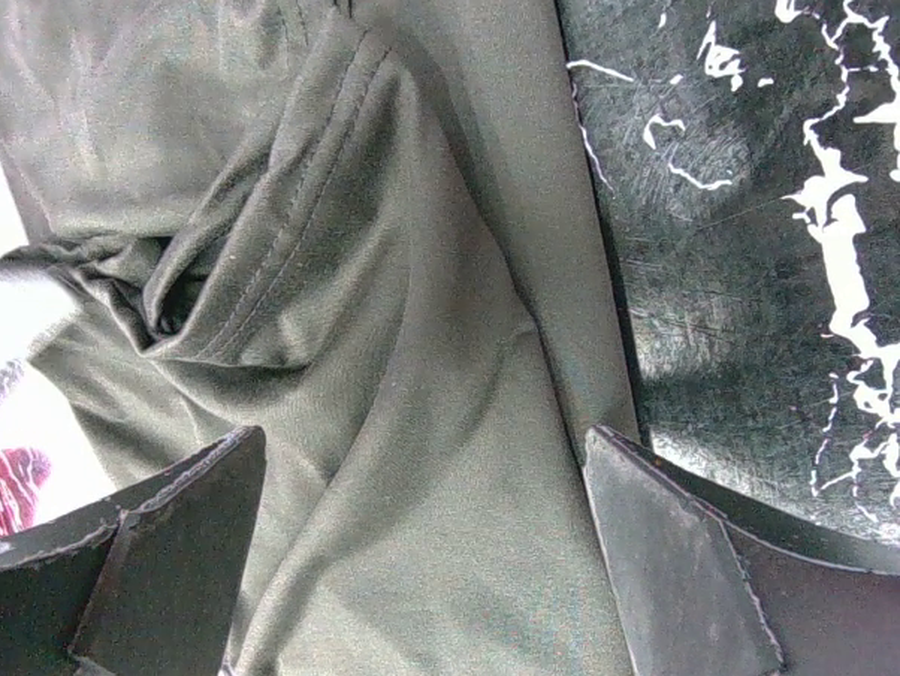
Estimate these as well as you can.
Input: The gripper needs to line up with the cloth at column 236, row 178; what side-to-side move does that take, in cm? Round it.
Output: 5 centimeters to the left
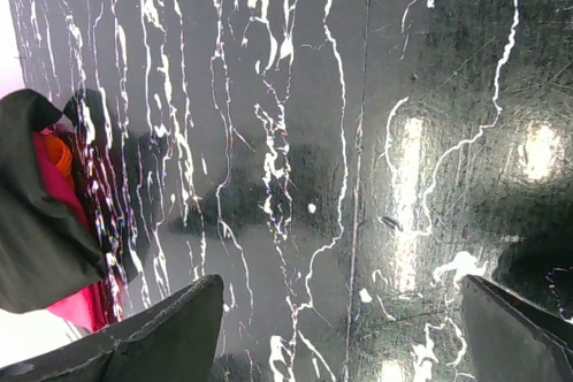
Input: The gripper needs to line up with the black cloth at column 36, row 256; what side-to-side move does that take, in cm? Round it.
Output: 31 centimeters to the left
